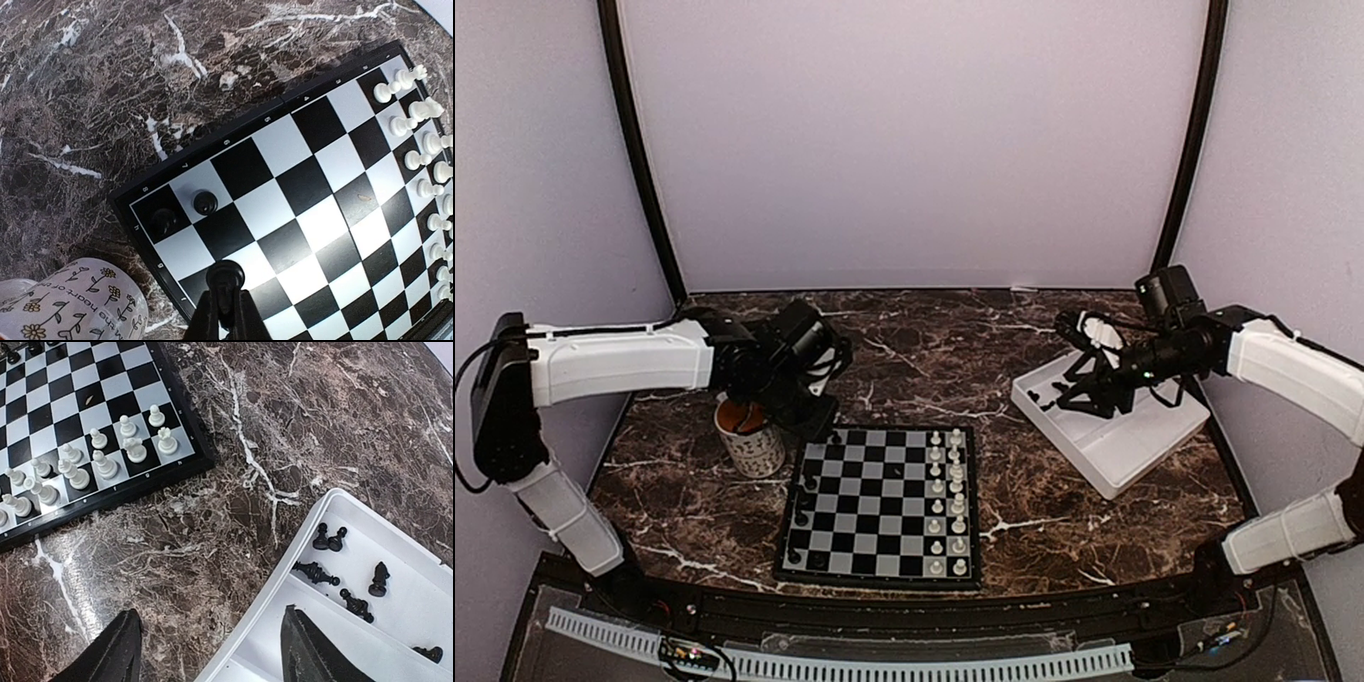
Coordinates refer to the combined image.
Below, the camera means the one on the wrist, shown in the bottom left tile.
Fingertips to the white tray located at column 451, row 613, what's the distance?
A. 180 millimeters B. 303 millimeters
B
